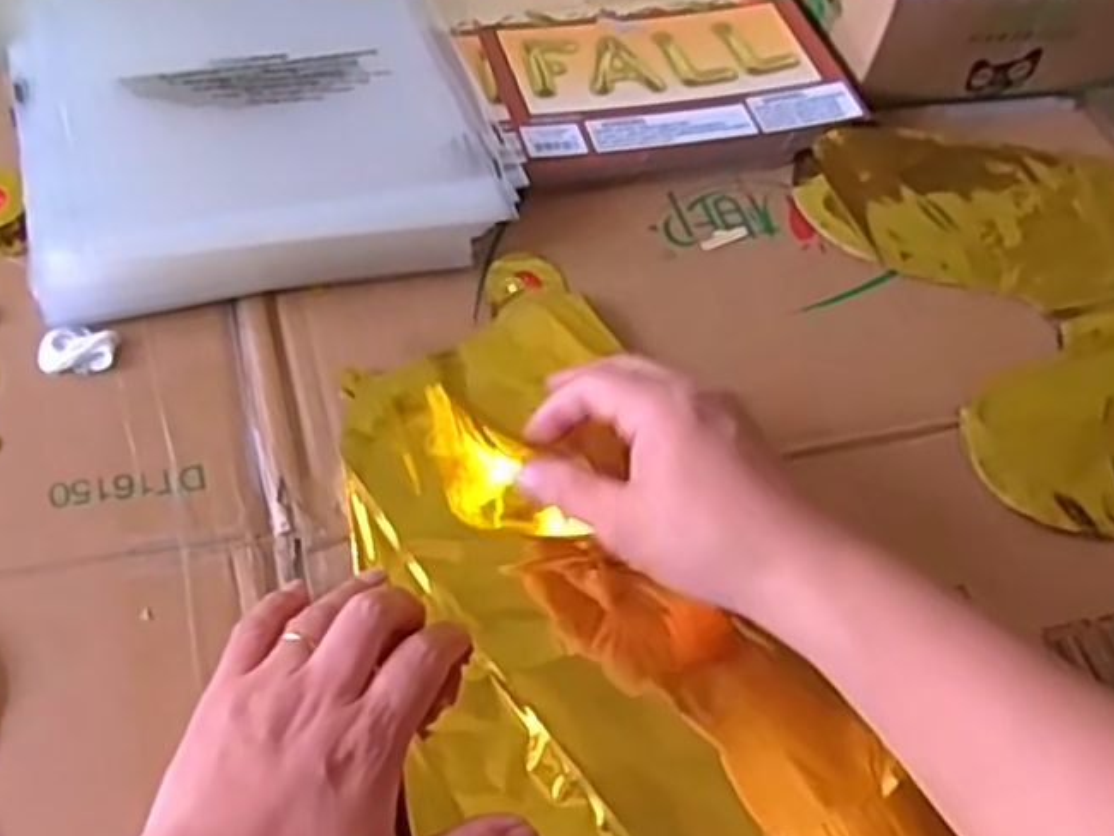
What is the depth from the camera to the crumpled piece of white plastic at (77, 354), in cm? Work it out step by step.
Edge pixels: (36, 351), (117, 351)
True span across the view ≈ 3.6 cm
Apparent span = 117 - 36 = 81 px
Focal length ≈ 1100 px
Depth = focal length * true span / apparent span = 1100 * 3.6 / 81 = 48.9 cm
